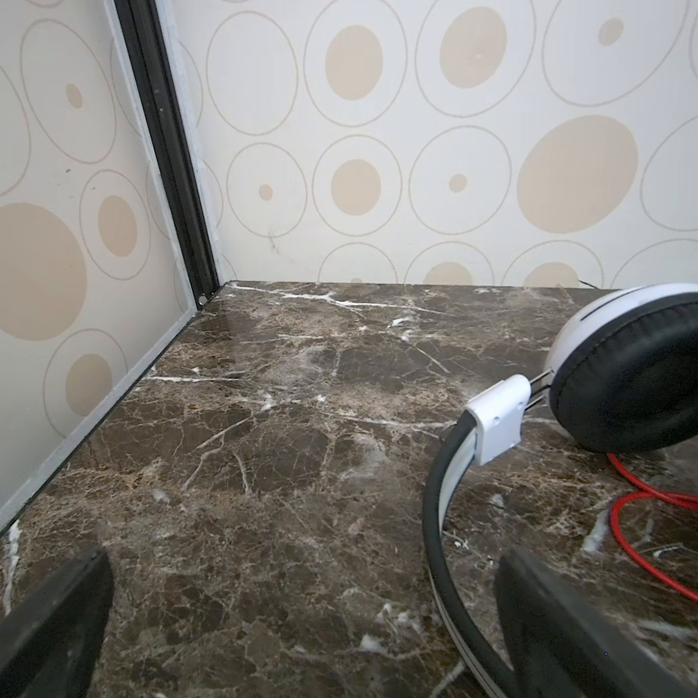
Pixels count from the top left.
1. how far left or right do the fingers have to go to be in line with the black headphones near x=666, y=362
(Unit: cm) Format: JSON Use signs: + is right.
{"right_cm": 19.7}
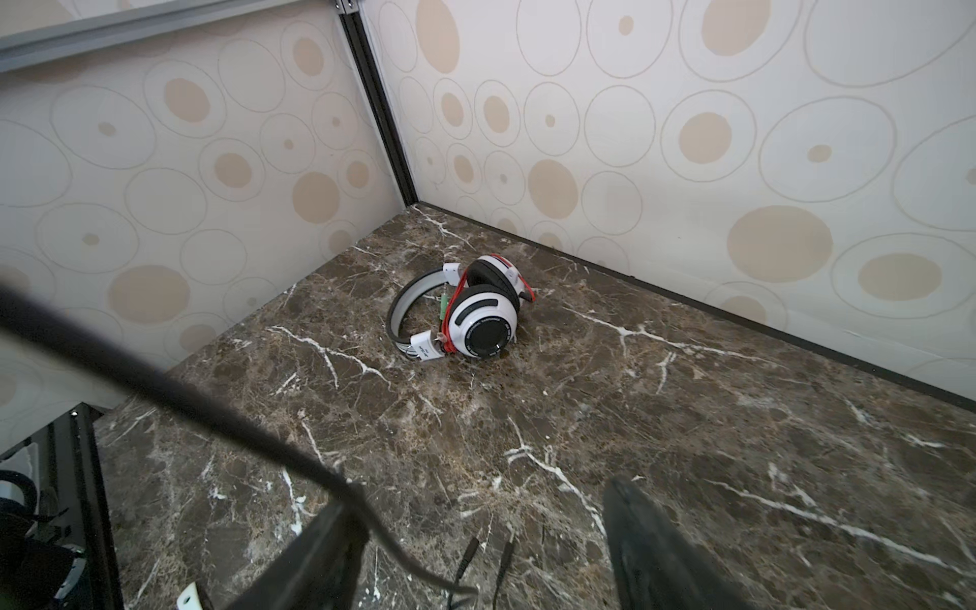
2. how far left or right do the fingers have to go to be in line with the white headphones near x=479, y=323
(Unit: cm) Format: JSON Use signs: + is right.
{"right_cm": -0.6}
